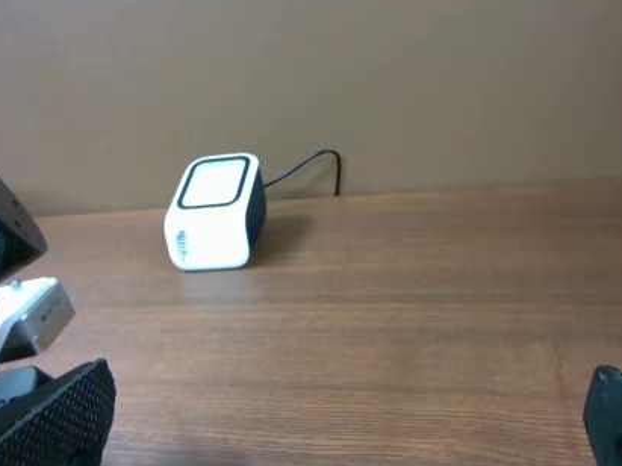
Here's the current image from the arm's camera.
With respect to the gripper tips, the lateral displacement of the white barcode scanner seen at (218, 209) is 13.7 centimeters left.
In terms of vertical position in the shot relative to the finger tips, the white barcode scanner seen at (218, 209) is further up.
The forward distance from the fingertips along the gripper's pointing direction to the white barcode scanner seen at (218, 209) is 38.5 centimeters.
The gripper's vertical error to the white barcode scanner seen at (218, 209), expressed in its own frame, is 14.0 centimeters down.
